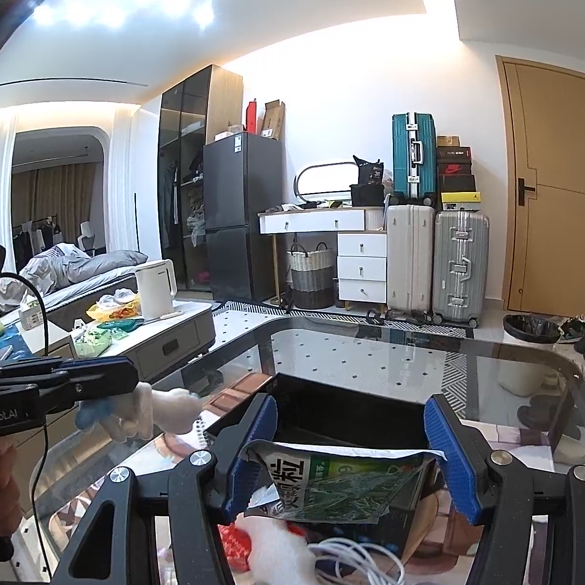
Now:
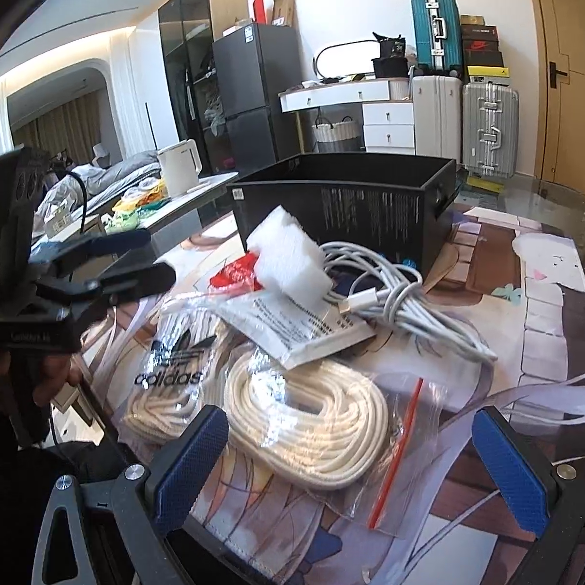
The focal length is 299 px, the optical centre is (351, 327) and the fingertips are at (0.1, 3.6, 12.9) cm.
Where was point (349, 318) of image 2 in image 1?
out of view
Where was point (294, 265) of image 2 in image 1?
out of view
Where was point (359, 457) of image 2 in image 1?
out of view
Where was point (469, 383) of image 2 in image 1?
out of view
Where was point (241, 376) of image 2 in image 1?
out of view
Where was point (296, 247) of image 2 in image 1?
[292, 566]
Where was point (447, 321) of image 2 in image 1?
out of view
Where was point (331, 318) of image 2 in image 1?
out of view
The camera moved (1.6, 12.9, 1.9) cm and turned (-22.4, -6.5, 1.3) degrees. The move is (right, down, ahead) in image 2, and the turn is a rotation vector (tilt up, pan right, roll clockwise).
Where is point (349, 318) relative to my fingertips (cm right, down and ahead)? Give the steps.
Match in image 1: out of view, so can't triangulate
Depth ≈ 17.1 cm
Right of the camera = (x - centre x) · depth / focal length = (349 - 351) · 17.1 / 299 = -0.1 cm
Down from the camera = (y - centre y) · depth / focal length = (318 - 327) · 17.1 / 299 = -0.5 cm
From the fingertips = (right, down, depth) - fingertips = (-0.1, -0.5, 17.1) - (0.1, 3.6, 12.9) = (-0.2, -4.1, 4.2) cm
Between the fingers? no
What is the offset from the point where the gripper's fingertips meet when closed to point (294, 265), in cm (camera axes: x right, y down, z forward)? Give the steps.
Match in image 1: out of view, so can't triangulate
Depth ≈ 15.7 cm
Right of the camera = (x - centre x) · depth / focal length = (294 - 351) · 15.7 / 299 = -3.0 cm
Down from the camera = (y - centre y) · depth / focal length = (265 - 327) · 15.7 / 299 = -3.3 cm
From the fingertips = (right, down, depth) - fingertips = (-3.0, -3.3, 15.7) - (0.1, 3.6, 12.9) = (-3.1, -6.9, 2.8) cm
Between the fingers? no
